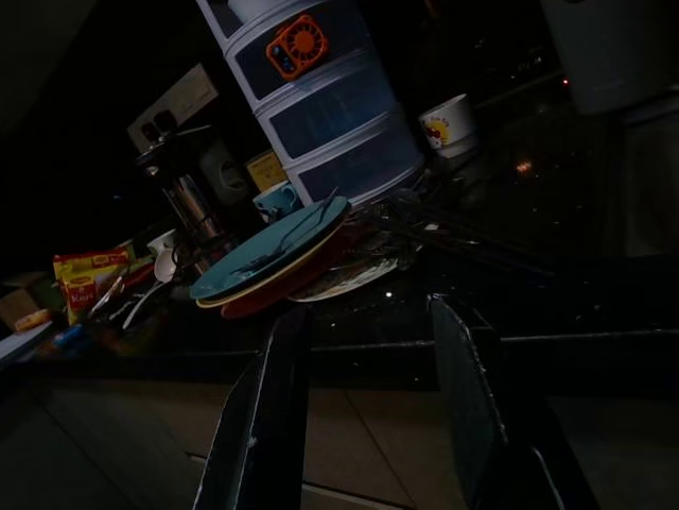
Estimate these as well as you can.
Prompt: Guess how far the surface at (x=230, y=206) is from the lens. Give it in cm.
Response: 89.5

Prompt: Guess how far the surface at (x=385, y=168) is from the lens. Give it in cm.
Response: 67.7

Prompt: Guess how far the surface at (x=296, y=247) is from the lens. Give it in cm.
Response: 42.1

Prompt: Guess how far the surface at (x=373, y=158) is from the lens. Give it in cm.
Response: 67.2

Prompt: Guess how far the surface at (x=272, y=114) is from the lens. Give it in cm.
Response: 67.8

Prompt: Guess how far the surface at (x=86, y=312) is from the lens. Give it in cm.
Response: 99.6

